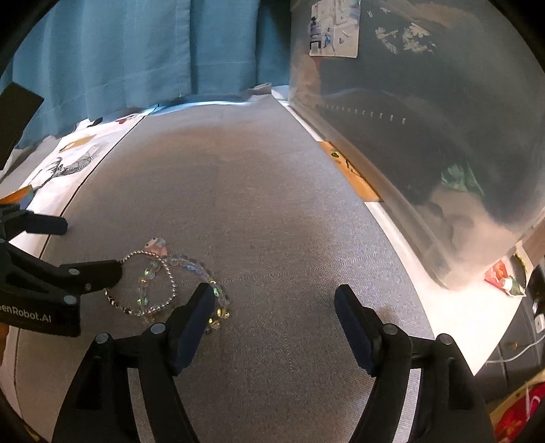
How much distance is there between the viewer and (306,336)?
4.27 inches

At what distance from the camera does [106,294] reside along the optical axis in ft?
0.356

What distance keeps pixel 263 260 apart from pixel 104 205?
18.1 centimetres

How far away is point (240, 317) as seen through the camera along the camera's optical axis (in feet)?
0.376

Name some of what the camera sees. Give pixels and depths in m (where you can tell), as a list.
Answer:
- clear-bin (443,136)
- pink charm (157,246): 0.143 m
- bracelets (164,283)
- woven grey worktop (273,204): 0.183 m

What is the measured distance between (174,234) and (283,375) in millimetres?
127

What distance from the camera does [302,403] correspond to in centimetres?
8.1

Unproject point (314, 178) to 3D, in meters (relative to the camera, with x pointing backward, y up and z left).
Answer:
(-0.211, 0.054, -0.043)

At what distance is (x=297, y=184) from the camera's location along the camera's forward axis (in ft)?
0.667

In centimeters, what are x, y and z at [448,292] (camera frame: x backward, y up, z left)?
(-13.9, -5.8, -16.4)

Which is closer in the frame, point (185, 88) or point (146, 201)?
point (146, 201)

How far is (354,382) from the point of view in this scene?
0.088 m

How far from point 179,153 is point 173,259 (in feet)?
0.578

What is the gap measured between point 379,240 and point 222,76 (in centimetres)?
50.7

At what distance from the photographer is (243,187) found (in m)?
0.198

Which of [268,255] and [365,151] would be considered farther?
[365,151]

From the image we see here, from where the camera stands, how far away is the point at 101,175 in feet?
0.682

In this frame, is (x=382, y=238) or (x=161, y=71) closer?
(x=382, y=238)
